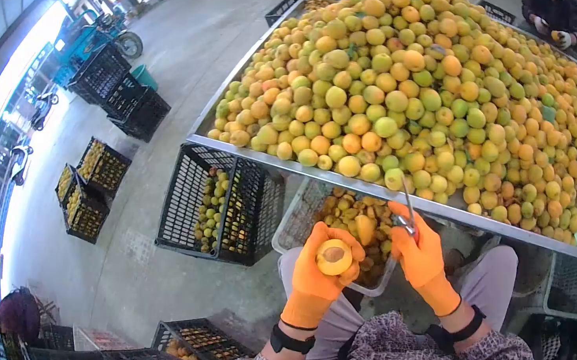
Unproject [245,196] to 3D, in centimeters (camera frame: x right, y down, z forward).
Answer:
(-18.2, 6.7, 100.8)

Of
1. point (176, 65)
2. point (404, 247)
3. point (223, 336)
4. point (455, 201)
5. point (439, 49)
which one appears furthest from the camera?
point (176, 65)

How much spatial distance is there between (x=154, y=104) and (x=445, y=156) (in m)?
1.71

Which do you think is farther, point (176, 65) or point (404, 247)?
point (176, 65)

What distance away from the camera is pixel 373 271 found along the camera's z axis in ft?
2.47

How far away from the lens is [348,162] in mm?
520

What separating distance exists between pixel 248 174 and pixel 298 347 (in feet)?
2.64

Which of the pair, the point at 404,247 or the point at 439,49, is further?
the point at 439,49

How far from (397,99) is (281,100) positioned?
10.94 inches

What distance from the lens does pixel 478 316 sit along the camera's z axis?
0.24 m

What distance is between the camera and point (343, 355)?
376mm

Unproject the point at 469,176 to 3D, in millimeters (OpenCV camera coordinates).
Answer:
(400, -8, 429)

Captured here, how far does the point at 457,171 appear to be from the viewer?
0.44m

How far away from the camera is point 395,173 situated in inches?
18.50

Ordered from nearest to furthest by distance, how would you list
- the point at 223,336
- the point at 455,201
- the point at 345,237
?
the point at 345,237 < the point at 455,201 < the point at 223,336

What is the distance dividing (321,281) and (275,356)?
149 millimetres

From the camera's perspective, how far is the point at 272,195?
1.07 m

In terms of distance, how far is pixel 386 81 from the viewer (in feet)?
1.54

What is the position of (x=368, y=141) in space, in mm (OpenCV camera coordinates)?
(173, -83, 501)

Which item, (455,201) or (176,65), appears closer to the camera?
(455,201)

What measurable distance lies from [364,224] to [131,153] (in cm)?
174.2

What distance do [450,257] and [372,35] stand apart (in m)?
0.79

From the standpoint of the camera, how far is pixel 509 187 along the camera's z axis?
0.40 metres
